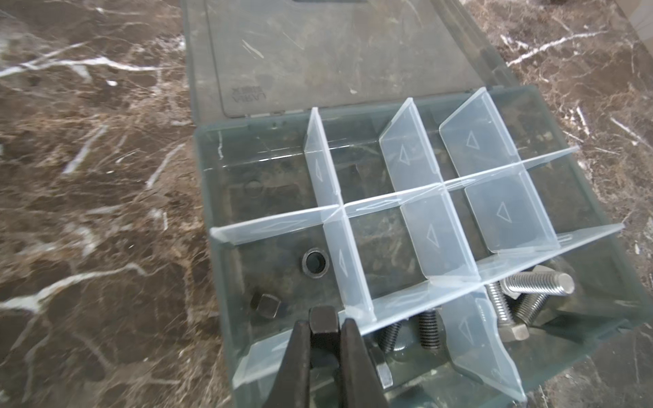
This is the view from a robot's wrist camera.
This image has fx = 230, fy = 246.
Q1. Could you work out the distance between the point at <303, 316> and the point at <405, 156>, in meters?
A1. 0.139 m

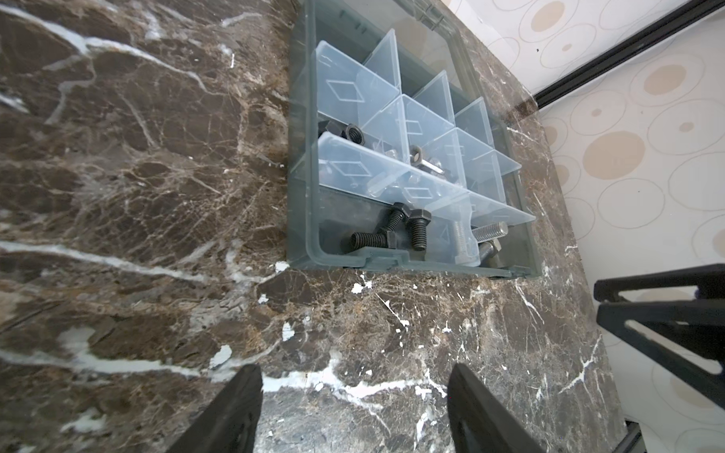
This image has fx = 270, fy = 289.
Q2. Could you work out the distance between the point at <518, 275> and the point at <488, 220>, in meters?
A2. 0.063 m

